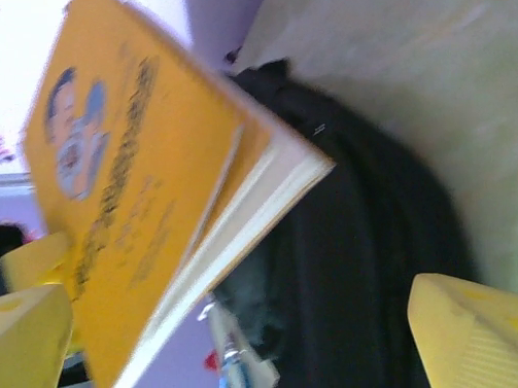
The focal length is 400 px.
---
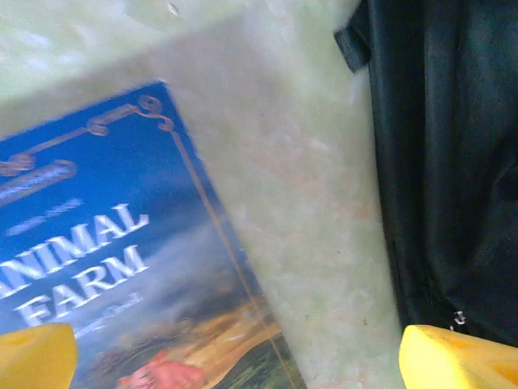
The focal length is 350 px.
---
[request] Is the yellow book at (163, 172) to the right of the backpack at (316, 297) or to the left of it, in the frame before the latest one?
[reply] left
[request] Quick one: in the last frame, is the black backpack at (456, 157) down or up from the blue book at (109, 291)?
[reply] up
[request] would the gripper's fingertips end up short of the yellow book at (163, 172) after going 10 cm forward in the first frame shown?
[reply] no
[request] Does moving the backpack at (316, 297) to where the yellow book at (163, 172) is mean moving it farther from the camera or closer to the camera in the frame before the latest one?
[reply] closer
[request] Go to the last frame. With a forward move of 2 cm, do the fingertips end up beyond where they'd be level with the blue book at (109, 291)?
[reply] no
